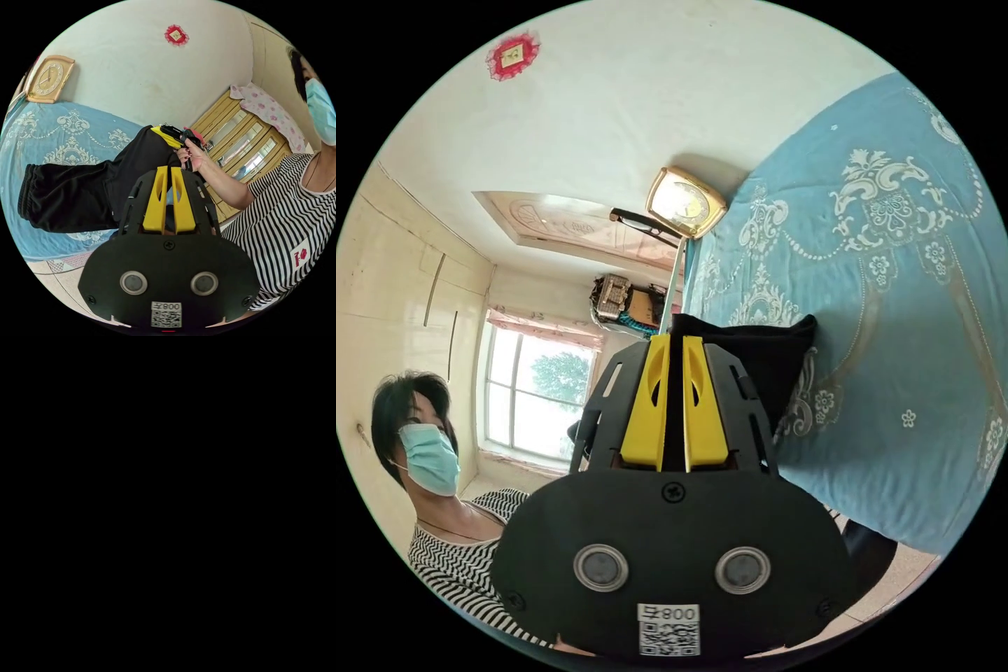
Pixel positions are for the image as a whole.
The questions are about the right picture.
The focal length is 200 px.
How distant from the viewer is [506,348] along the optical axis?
8.037 ft

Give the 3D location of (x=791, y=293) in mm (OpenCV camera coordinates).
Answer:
(241, -98, 340)

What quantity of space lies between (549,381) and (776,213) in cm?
317.1

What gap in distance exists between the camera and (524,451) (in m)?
2.493

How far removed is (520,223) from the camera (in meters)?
1.204

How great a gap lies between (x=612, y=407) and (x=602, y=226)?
4.948 feet

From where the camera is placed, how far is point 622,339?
263.3 cm

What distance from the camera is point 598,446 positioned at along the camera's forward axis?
0.197 feet

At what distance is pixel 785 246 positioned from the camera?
0.369 meters

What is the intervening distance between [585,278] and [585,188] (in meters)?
1.623

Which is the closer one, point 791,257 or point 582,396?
point 791,257

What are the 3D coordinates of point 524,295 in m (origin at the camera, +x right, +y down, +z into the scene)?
(-2.081, -0.681, 2.294)

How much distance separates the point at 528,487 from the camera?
2.139 metres

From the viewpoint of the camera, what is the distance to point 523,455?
2.384 metres

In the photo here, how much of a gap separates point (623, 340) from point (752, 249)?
2.327 meters

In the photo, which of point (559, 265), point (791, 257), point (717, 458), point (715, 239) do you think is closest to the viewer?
point (717, 458)

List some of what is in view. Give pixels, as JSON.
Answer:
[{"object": "pants", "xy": [764, 356]}, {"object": "bedspread", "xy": [895, 294]}, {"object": "window", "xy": [535, 400]}]

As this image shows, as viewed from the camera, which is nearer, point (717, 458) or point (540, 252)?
point (717, 458)
